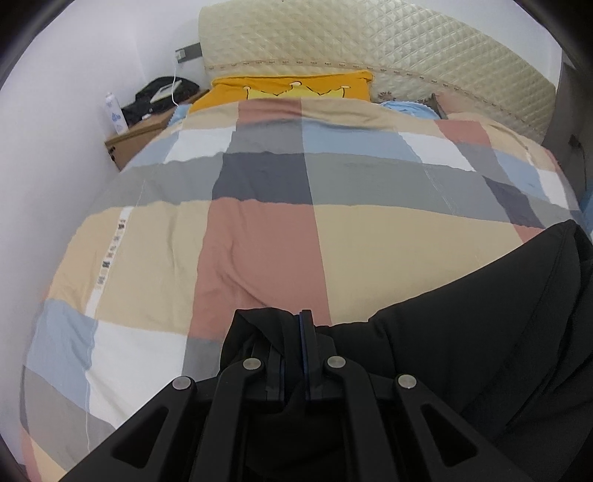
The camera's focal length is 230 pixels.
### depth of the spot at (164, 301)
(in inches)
approx. 10.4in

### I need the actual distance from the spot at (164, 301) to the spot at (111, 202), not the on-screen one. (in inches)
approx. 13.8in

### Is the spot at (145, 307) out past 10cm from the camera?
yes

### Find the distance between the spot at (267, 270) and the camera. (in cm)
approx. 29.0cm

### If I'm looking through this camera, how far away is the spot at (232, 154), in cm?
approx. 45.2cm

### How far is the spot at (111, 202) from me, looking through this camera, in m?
approx. 0.399m

